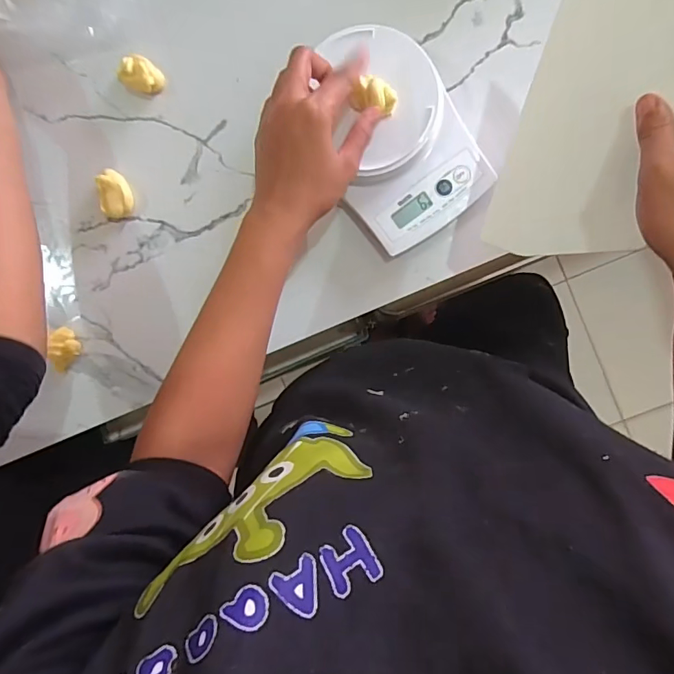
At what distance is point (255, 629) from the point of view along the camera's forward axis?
0.497ft

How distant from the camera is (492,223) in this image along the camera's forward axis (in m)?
0.375

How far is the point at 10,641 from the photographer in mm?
191

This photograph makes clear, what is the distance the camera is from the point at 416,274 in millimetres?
461

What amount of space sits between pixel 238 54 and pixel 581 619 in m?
0.508

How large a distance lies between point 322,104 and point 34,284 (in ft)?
0.956

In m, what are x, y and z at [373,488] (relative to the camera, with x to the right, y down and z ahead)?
(0.015, 0.063, 0.197)

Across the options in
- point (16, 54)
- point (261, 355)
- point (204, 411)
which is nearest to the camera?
point (204, 411)

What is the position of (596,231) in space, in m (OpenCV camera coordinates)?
(0.172, -0.070, 0.316)

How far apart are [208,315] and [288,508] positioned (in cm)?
20.2

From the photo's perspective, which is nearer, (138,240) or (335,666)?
(335,666)

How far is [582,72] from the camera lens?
12.30 inches

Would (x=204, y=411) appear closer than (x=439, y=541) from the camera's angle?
No

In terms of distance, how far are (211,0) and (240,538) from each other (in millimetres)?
493

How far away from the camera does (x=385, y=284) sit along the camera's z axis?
0.465 meters

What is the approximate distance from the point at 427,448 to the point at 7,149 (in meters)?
0.437

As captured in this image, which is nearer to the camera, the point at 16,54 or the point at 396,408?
the point at 396,408

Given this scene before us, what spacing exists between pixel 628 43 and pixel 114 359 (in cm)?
50.0

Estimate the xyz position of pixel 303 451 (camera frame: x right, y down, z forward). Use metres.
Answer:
(-0.016, 0.056, 0.232)

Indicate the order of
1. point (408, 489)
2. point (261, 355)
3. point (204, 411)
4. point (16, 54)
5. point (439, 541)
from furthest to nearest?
point (16, 54) → point (261, 355) → point (204, 411) → point (408, 489) → point (439, 541)

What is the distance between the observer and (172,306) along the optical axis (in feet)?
1.586

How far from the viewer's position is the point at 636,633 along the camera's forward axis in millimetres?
141

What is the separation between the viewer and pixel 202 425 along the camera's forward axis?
33.7cm
